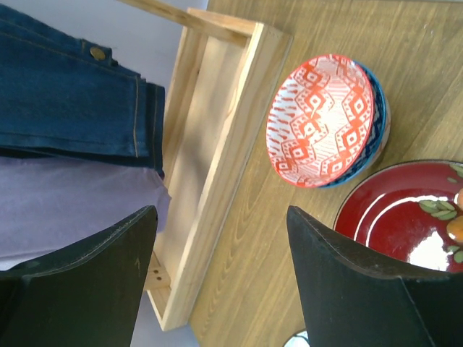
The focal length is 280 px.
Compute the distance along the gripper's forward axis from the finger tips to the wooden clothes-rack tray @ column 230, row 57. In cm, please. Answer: Around 37 centimeters forward.
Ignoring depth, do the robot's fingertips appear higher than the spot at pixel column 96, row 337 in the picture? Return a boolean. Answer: True.
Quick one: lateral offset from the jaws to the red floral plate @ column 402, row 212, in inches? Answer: It's 6 inches right.
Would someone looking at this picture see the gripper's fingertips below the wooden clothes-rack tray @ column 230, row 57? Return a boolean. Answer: True.
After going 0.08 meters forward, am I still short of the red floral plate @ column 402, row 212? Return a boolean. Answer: false
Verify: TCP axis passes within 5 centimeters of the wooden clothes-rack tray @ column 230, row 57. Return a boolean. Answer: false
